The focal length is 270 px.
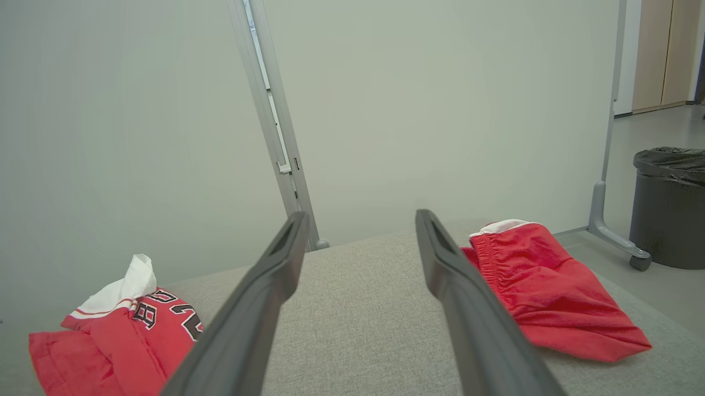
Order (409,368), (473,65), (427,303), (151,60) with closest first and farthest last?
1. (409,368)
2. (427,303)
3. (151,60)
4. (473,65)

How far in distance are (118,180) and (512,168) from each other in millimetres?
1114

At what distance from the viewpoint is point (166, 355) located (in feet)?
0.89

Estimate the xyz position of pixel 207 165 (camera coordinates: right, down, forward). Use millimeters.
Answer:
(-377, -83, 713)

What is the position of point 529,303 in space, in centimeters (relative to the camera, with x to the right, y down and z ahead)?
(17.2, 10.3, 25.7)

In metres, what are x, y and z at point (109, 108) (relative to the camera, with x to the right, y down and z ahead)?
(-0.591, -0.219, 0.644)

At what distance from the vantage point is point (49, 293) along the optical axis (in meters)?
0.76

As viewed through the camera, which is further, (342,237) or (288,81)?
(342,237)

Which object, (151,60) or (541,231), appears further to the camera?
(151,60)

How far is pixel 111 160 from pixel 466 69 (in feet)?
3.15

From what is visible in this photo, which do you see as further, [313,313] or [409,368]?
[313,313]

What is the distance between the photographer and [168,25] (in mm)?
612

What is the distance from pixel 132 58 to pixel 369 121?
1.942 feet

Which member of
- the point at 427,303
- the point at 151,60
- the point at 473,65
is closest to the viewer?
the point at 427,303

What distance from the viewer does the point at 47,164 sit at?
65.9 cm

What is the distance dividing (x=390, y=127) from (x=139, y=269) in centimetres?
63.1

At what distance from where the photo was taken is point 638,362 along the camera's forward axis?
221 mm

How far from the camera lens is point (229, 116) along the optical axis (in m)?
0.69

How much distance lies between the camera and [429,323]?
0.30 meters

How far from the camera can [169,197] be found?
0.72 m

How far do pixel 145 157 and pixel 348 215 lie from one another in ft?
1.84

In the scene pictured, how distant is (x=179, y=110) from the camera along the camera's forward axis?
2.186 feet

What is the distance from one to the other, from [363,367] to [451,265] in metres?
0.23
